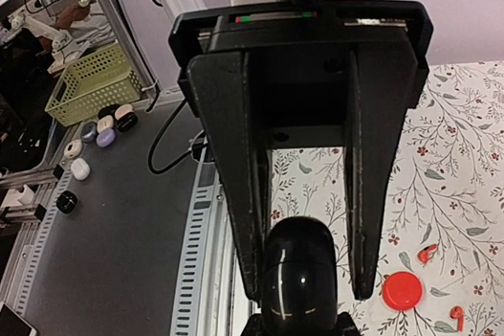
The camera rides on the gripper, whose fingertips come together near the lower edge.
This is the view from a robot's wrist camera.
(1) How close are the fingertips to the round red case at (402, 291), distance-wise in centimetres? A rough figure will do. Digits only.
Solution: 30
(2) I'd like the distance from the camera to the glossy black charging case at (296, 290). Measure in centimetres. A rough figure will do. Digits only.
Solution: 8
(3) Please give the horizontal and the vertical move that line up the jaws with the glossy black charging case at (296, 290). Measure in centimetres. A rough figure will do.
Solution: left 0, up 2
